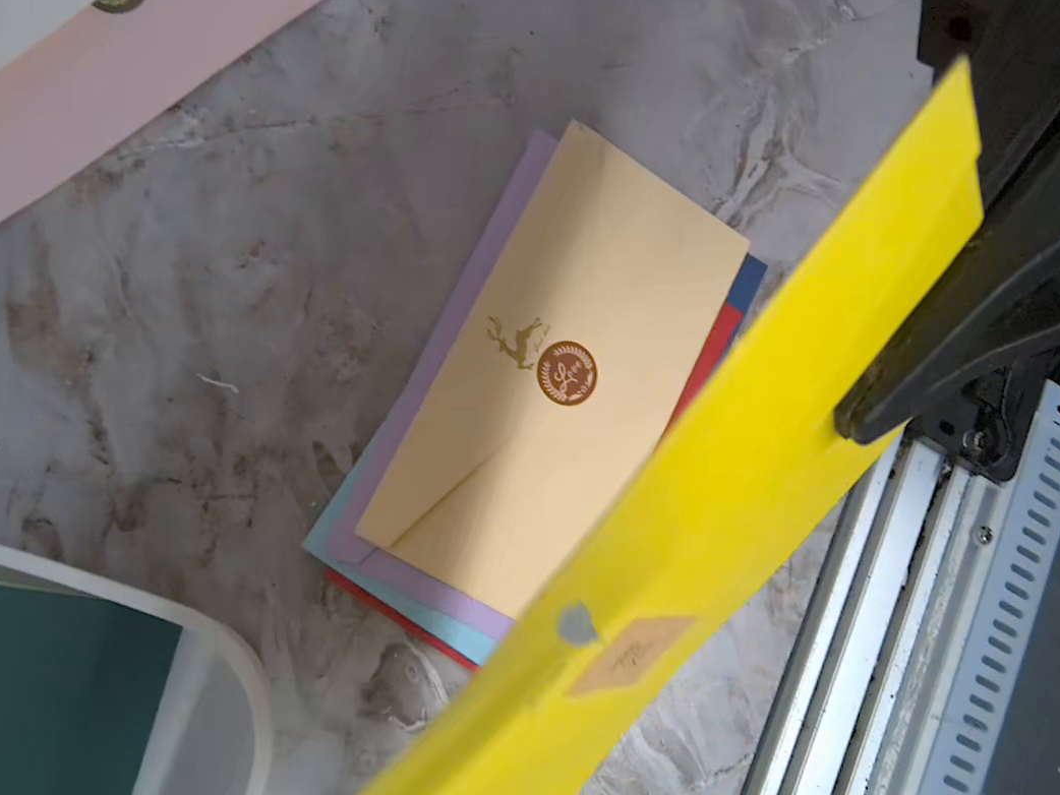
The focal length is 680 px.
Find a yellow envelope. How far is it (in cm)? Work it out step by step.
Pixel: (550, 400)
Edge pixels: (453, 584), (666, 184)
Size in pixels = sqrt((666 - 453)^2 + (584 - 184)^2) = 453 px
Actual size: about 22.2 cm
Distance = focal length * actual size / size in pixels = 680 * 22.2 / 453 = 33.3 cm
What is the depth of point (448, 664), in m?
0.321
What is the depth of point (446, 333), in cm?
33.0
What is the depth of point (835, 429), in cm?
13.8
